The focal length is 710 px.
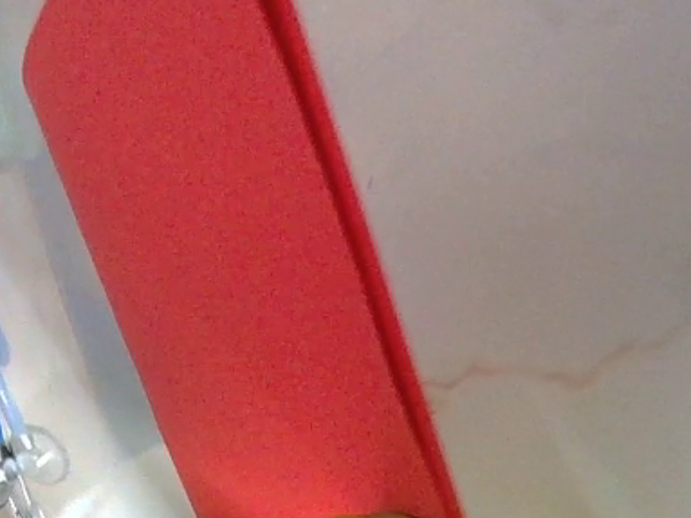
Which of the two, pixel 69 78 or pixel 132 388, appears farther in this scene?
pixel 132 388

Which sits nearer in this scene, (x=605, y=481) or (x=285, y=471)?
(x=605, y=481)

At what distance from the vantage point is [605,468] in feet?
0.196

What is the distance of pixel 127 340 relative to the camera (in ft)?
0.524

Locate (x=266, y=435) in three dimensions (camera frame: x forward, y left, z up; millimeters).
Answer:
(113, 13, -28)

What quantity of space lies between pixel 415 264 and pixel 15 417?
40.3 centimetres

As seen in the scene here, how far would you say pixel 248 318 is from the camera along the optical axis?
104mm

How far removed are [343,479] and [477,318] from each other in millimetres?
40

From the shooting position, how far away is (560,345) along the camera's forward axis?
6.0cm

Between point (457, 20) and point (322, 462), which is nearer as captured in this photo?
point (457, 20)

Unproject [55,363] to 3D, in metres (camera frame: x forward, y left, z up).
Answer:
(0.257, 0.105, -0.038)

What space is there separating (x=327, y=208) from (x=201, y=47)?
0.097ft

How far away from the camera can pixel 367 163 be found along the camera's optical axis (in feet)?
0.241

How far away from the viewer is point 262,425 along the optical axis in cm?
11.2

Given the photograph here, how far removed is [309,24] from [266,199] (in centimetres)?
2.4

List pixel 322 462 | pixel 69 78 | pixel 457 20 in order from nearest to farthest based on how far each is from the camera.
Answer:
pixel 457 20, pixel 322 462, pixel 69 78

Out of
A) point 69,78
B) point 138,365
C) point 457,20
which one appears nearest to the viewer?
point 457,20

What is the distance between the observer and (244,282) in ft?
0.334

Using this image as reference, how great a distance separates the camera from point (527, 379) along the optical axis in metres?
0.064

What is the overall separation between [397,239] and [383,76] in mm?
16

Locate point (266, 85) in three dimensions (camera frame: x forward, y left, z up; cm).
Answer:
(8.2, 0.9, 2.0)

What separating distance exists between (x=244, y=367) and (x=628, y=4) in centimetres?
8.0

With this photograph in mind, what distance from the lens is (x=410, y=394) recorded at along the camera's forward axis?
0.078 metres
